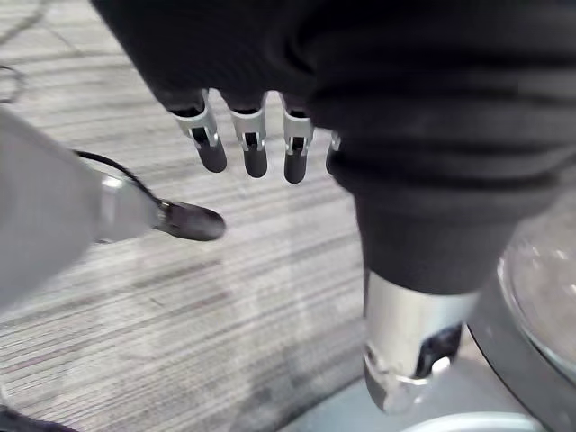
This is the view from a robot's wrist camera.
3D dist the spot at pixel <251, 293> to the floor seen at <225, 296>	5.1 cm
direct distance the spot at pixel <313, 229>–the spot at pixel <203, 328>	29.8 cm
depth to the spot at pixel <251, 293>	54.8 cm
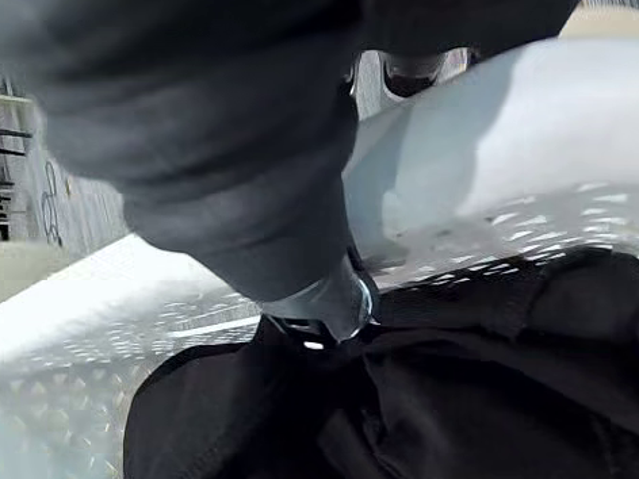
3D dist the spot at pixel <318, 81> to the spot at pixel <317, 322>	5.7 cm
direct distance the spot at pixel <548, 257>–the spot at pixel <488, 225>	3.2 cm
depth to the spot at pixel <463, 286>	10.3 cm
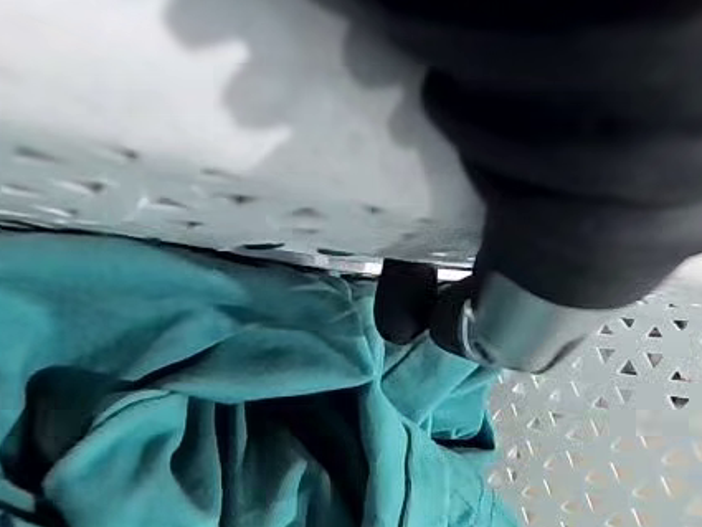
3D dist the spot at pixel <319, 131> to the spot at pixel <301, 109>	0.4 cm
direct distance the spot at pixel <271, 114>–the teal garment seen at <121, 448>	8.9 cm
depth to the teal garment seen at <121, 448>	11.1 cm
